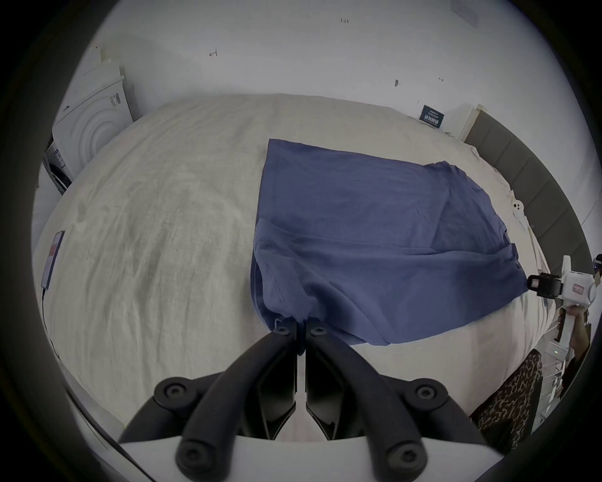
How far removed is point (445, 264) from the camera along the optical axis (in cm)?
20.3

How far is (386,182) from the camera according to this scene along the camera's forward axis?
295 mm

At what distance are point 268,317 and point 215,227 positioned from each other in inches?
5.33

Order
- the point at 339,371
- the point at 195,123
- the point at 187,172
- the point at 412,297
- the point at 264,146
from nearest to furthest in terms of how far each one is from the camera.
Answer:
1. the point at 339,371
2. the point at 412,297
3. the point at 187,172
4. the point at 264,146
5. the point at 195,123

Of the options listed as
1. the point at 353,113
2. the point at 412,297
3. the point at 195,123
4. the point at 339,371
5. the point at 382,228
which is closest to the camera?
the point at 339,371

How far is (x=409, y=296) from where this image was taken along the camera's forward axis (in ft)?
0.607

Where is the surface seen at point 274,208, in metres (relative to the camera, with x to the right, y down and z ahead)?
(-0.036, -0.045, 0.236)

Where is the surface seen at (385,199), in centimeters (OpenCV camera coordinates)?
(14.0, -7.1, 27.0)

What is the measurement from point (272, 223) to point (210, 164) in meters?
0.187

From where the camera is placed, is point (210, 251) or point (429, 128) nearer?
point (210, 251)

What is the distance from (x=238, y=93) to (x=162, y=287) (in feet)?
3.382

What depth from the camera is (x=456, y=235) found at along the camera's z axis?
0.825ft

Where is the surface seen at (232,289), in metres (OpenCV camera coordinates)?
(-0.074, 0.052, 0.177)

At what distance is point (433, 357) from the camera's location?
0.149 meters

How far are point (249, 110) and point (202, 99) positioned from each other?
1.563 feet

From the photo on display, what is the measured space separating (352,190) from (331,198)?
44mm

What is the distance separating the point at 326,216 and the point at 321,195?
41 mm

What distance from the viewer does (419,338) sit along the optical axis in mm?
161

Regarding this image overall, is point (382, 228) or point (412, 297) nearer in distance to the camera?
point (412, 297)

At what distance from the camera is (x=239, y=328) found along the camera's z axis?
0.157 m

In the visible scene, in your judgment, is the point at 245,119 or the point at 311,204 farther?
the point at 245,119

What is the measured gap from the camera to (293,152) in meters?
0.304

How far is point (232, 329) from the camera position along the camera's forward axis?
155mm
